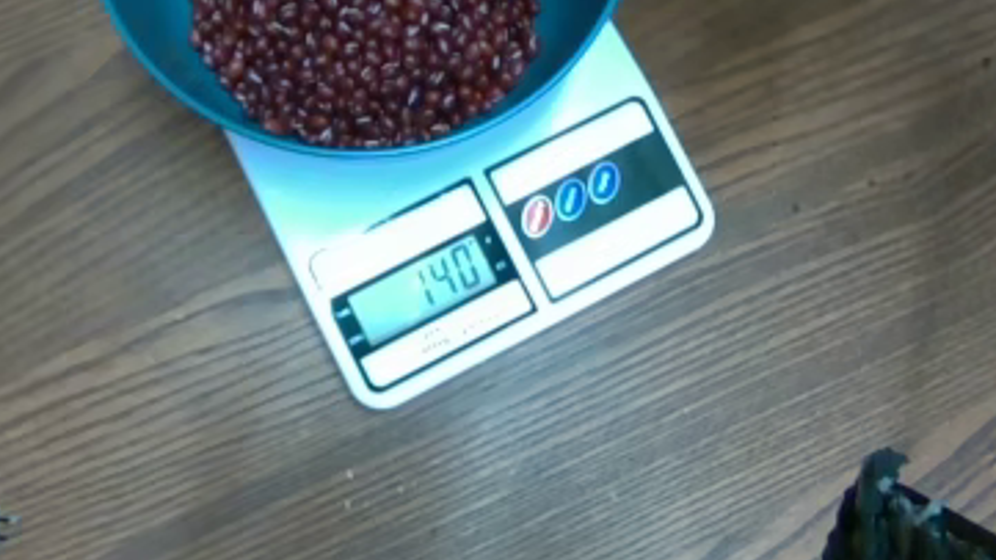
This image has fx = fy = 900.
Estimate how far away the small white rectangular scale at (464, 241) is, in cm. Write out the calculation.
Physical size ≈ 15.1 cm
Edge pixels: (300, 277), (655, 99)
Size in the image = √((655 - 300)² + (277 - 99)²) = 397 px
Depth = focal length × physical size / size in the image = 900 × 15.1 / 397 = 34.2 cm
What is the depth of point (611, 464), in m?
0.34
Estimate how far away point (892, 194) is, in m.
0.36
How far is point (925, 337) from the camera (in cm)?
34.8
